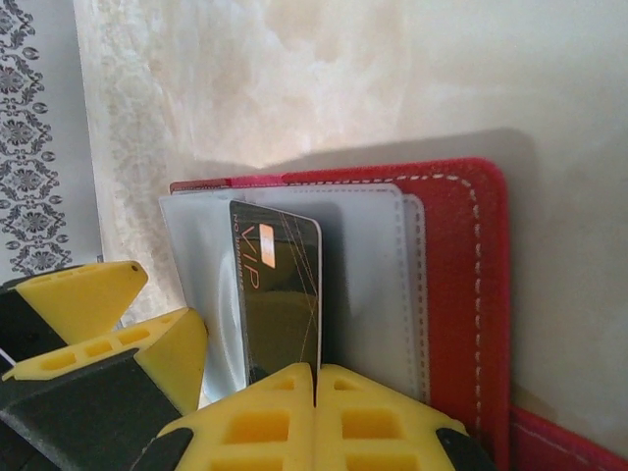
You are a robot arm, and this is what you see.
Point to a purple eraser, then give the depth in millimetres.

Not found.

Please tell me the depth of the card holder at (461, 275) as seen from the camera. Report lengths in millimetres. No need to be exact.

Approximately 64 mm.

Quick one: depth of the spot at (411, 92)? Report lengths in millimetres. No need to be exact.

Approximately 71 mm.

